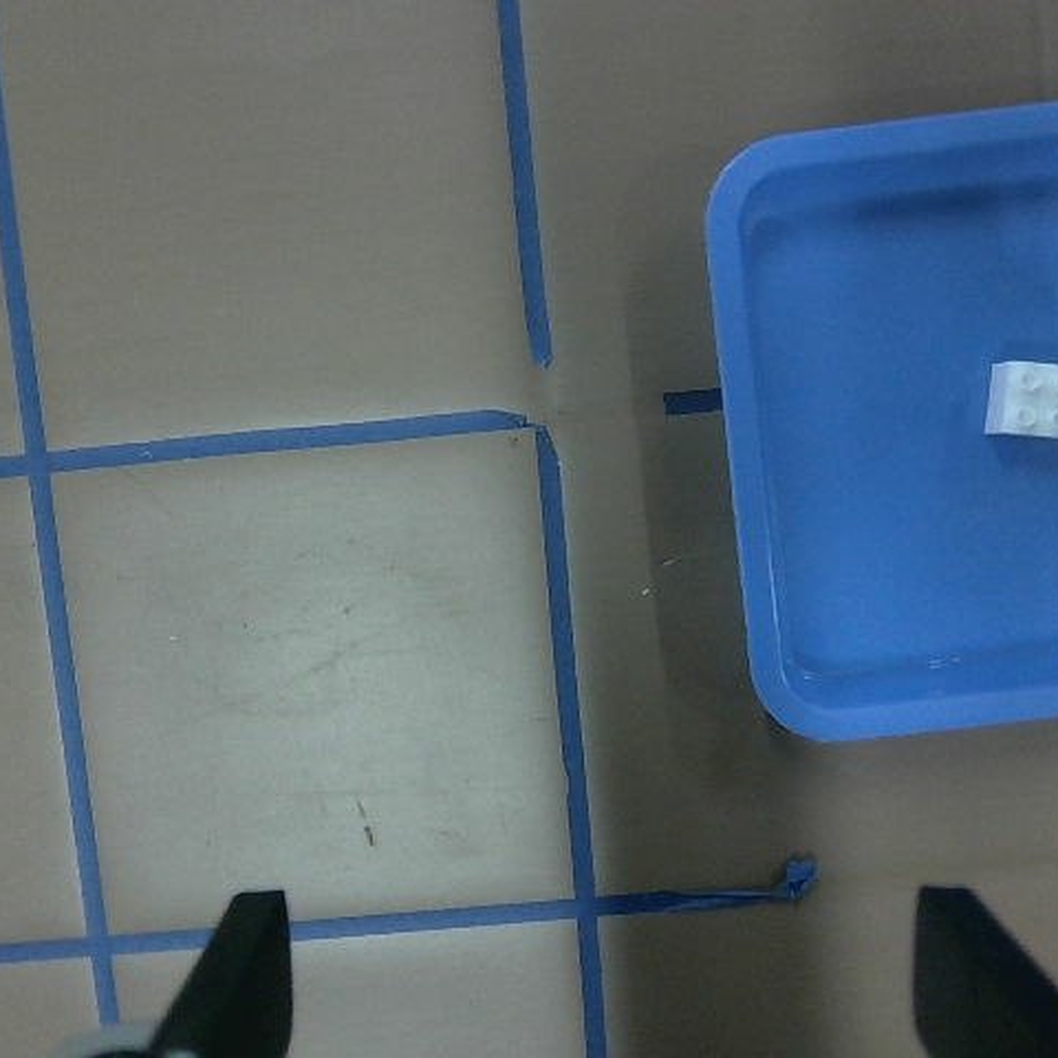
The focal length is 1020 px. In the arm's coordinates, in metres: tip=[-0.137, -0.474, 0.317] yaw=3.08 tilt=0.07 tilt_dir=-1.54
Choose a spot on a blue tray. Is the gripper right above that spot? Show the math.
Blue tray: pixel (946, 574)
Going straight down, the gripper lands at: (564, 621)
Offset right in the picture ≈ 0.180 m
Offset up in the picture ≈ 0.018 m
Picture right, in the arm's axes = (cos(yaw), sin(yaw)) = (cos(3.08), sin(3.08)) = (-0.998, 0.062)
Picture up, in the arm's axes = (-sin(yaw), cos(yaw)) = (-0.062, -0.998)
Move = offset right × picture right + offset up × picture up = 0.180 × (-0.998, 0.062) + 0.018 × (-0.062, -0.998) = (-0.181, -0.007) m
Target = tip + move = (-0.137, -0.474) + (-0.181, -0.007) = (-0.318, -0.481) m
Distance to move = √((-0.181)² + (-0.007)²) = 0.181 m
Lined up (within 0.02 m)? 0.181 ≥ 0.02, so no
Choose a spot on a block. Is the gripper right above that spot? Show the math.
Block: pixel (1034, 397)
Going straight down, the gripper lands at: (564, 621)
Offset right in the picture ≈ 0.210 m
Offset up in the picture ≈ 0.098 m
Picture right, in the arm's axes = (cos(yaw), sin(yaw)) = (cos(3.08), sin(3.08)) = (-0.998, 0.062)
Picture up, in the arm's axes = (-sin(yaw), cos(yaw)) = (-0.062, -0.998)
Move = offset right × picture right + offset up × picture up = 0.210 × (-0.998, 0.062) + 0.098 × (-0.062, -0.998) = (-0.216, -0.085) m
Target = tip + move = (-0.137, -0.474) + (-0.216, -0.085) = (-0.353, -0.559) m
Distance to move = √((-0.216)² + (-0.085)²) = 0.232 m
Lined up (within 0.02 m)? 0.232 ≥ 0.02, so no
